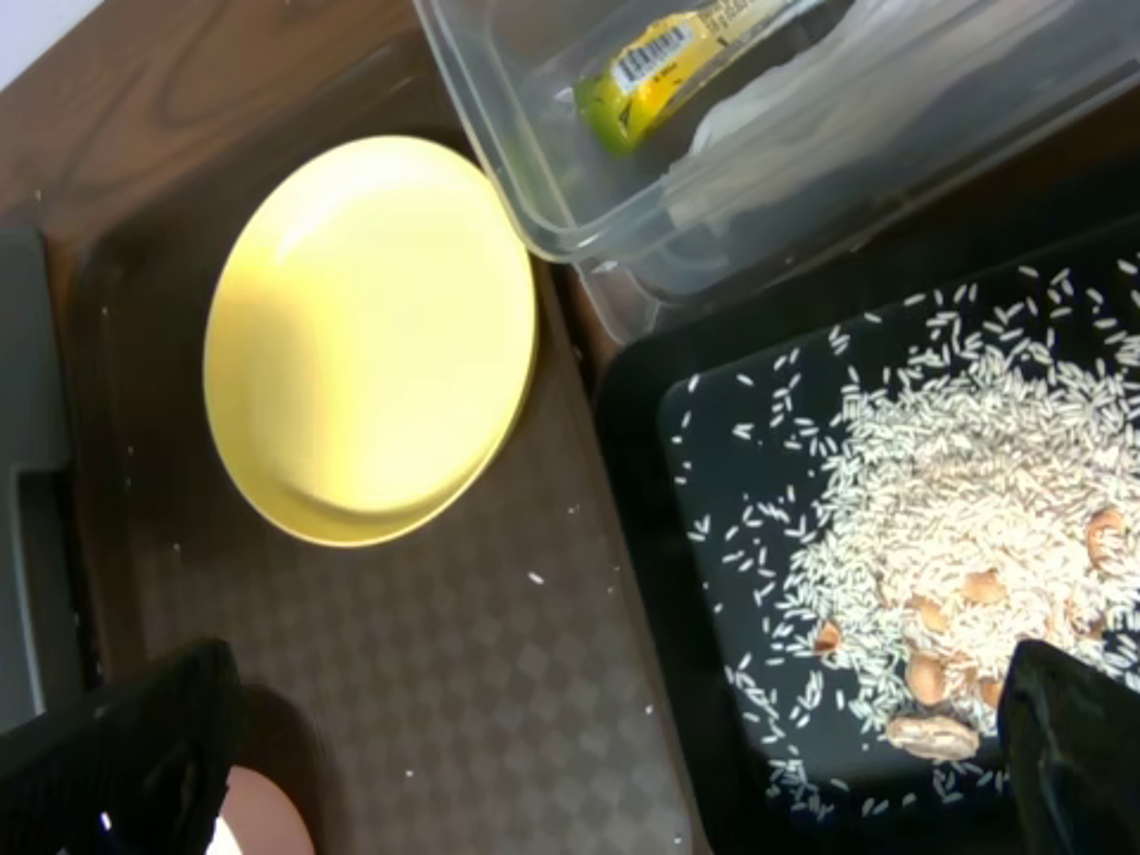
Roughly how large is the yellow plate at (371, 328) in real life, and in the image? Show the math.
True span ≈ 18.3 cm
Edge pixels: (370, 138), (370, 542)
Span in pixels = 542 - 138 = 404 px
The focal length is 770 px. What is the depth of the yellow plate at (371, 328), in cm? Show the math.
Distance from the camera = focal length * true span / span in pixels = 770 * 18.3 / 404 = 34.9 cm
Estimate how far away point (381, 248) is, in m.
0.359
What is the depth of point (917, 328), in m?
0.268
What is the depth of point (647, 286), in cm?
30.8
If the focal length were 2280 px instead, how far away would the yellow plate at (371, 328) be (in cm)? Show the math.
Distance from the camera = focal length * true span / span in pixels = 2280 * 18.3 / 404 = 103.3 cm
